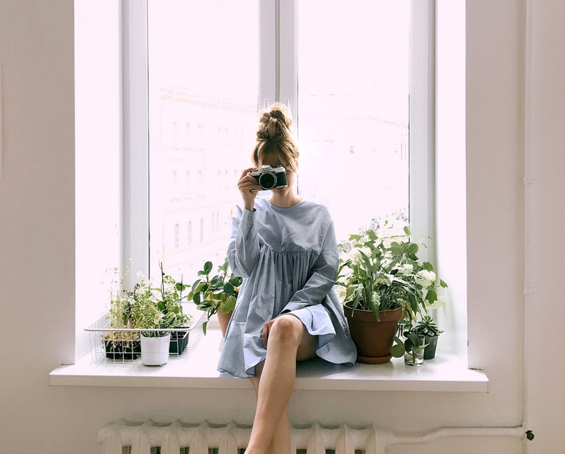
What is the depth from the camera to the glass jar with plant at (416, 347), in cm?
167.9
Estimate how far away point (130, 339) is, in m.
1.75
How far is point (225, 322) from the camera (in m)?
1.81
